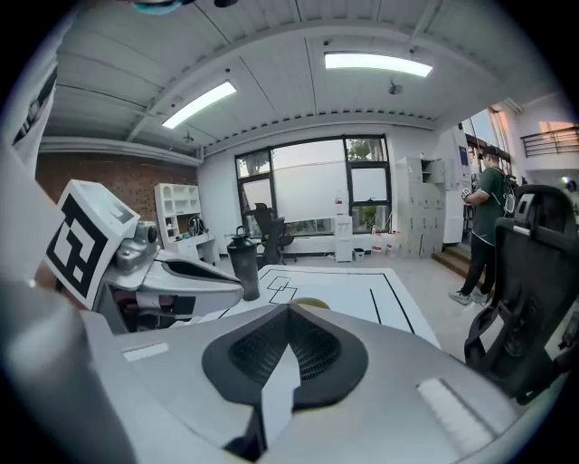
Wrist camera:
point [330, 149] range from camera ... 2613 millimeters
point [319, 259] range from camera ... 2675 millimeters
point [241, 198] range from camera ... 3258 millimeters
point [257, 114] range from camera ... 2026 millimeters
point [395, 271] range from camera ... 1745 millimeters
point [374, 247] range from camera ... 2365 millimeters
